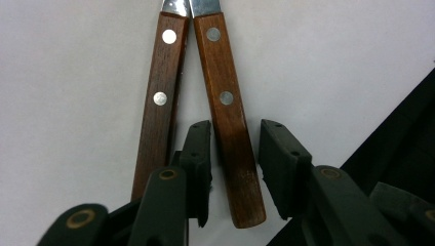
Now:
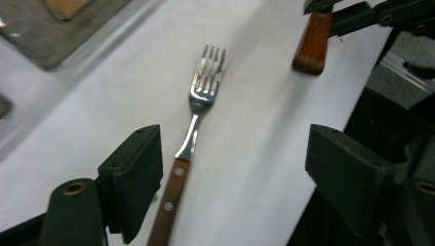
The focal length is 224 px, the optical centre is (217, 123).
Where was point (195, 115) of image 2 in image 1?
out of view
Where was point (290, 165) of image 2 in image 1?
[372, 49]
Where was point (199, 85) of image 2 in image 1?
out of view
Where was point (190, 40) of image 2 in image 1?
out of view
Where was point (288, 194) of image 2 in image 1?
[355, 99]
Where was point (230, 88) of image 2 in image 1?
out of view
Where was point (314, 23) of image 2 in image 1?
moved
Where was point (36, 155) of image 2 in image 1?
out of view
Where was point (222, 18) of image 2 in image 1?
out of view
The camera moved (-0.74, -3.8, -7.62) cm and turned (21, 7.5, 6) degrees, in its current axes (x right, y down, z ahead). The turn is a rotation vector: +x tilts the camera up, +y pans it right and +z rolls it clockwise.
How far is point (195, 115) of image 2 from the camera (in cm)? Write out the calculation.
Same point in image 1: out of view, so can't triangulate
Estimated depth ≈ 19.8 cm
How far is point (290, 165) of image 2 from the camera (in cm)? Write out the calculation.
Same point in image 1: (372, 49)
Lens distortion: small
With the camera's turn undone = (372, 49) rotated by (-21, -7.5, -6) degrees = (321, 124)
Parallax in y = 124 - 165 = -41 px
Pixels from centre = 124 - 123 = 1 px
Depth = (focal length * move down - pixels from centre * move ahead) / parallax = (224 * (-3.8) - 1 * (-7.62)) / (-41) = (-851.2 - (-7.62)) / (-41) = -843.58 / (-41) = 20.6 cm
